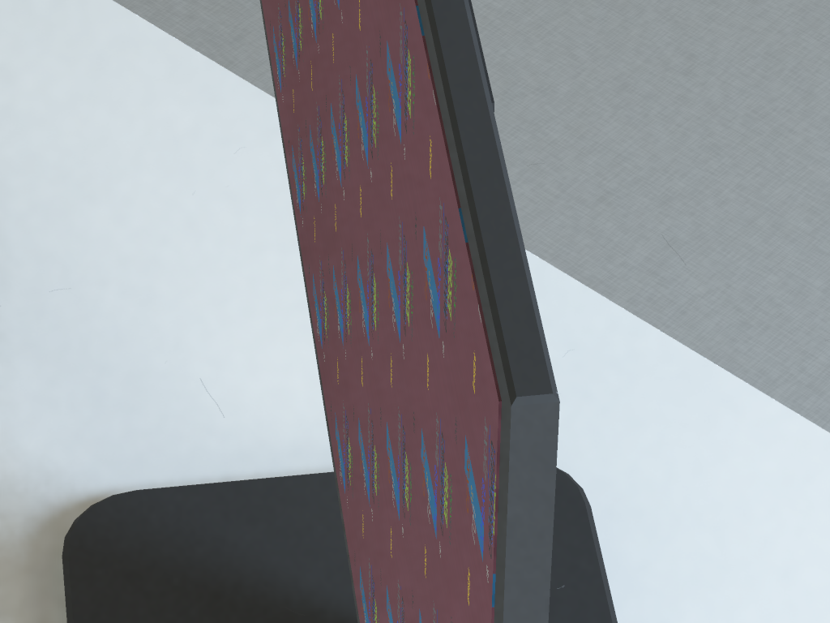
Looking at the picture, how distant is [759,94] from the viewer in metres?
2.60

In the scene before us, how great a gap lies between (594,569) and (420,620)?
1.079 ft

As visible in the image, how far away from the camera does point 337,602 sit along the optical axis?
1040 millimetres

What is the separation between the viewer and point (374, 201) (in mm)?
747

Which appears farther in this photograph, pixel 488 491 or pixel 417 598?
pixel 417 598

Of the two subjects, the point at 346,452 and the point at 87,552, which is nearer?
the point at 346,452

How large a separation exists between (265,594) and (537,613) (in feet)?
1.55

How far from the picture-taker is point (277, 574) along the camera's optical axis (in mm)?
1048

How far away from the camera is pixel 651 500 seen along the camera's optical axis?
1085mm

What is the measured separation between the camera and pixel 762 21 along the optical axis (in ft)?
8.73

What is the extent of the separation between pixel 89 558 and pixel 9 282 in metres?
0.14

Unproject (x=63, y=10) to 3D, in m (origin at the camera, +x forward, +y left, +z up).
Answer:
(1.264, 0.133, 0.114)

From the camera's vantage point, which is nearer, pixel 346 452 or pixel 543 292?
pixel 346 452

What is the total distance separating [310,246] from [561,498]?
152 mm

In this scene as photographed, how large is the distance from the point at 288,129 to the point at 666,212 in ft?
4.91

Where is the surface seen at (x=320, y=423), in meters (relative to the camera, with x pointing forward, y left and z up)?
(1.109, 0.031, -0.037)

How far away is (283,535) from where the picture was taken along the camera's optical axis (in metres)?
1.06

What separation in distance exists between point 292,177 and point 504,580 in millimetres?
461

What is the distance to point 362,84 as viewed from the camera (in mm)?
752

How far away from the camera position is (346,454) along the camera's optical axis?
35.37 inches

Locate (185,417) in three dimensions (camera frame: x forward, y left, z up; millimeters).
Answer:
(1111, 77, -35)

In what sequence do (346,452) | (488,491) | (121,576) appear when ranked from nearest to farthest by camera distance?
(488,491)
(346,452)
(121,576)

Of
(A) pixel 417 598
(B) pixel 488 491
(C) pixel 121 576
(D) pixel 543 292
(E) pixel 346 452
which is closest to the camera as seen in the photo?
(B) pixel 488 491
